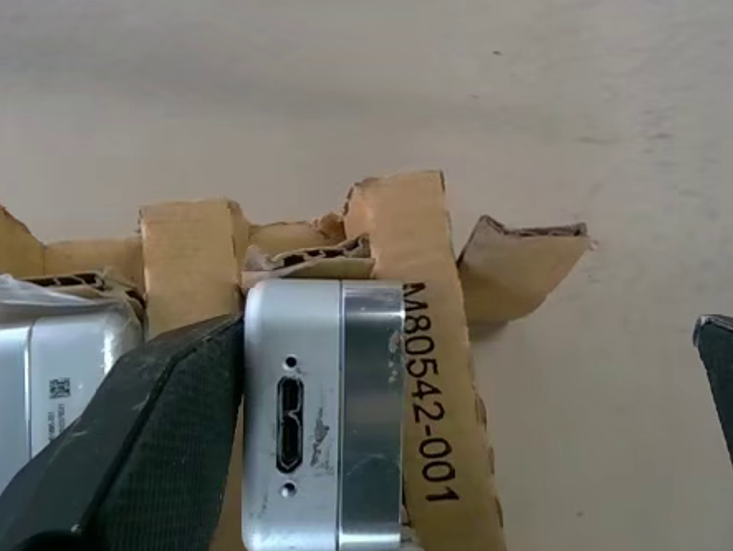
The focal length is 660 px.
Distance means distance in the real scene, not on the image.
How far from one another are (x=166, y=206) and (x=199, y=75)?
60 millimetres

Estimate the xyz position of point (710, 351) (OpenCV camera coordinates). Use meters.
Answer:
(0.053, 0.012, 0.097)

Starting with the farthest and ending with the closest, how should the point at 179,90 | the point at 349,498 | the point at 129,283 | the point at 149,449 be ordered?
the point at 179,90
the point at 129,283
the point at 349,498
the point at 149,449

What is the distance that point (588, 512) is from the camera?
5.29 inches

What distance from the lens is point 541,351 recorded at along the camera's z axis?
0.529ft

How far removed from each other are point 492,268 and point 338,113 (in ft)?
0.22

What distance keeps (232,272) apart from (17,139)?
79 millimetres

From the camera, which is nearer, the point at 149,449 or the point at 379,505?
the point at 149,449

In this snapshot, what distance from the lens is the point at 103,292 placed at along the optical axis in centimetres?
11.6

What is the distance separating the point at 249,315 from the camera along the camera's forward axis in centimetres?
9.7

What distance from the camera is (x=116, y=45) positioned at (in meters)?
0.18

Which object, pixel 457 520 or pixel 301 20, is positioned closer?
pixel 457 520

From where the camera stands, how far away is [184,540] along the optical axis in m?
0.07

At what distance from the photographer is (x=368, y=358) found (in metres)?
0.10

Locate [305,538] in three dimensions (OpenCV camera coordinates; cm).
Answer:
(-0.9, 3.8, 9.5)

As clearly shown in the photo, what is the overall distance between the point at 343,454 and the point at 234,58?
0.12 m

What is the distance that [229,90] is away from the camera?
0.17 m

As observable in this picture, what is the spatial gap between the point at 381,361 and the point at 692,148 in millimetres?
139

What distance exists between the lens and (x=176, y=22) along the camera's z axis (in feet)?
0.59

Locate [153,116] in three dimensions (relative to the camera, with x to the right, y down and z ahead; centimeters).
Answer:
(-5.3, -4.0, 17.1)

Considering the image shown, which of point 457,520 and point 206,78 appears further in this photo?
point 206,78

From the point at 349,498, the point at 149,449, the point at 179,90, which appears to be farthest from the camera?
the point at 179,90

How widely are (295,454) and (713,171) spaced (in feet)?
0.51
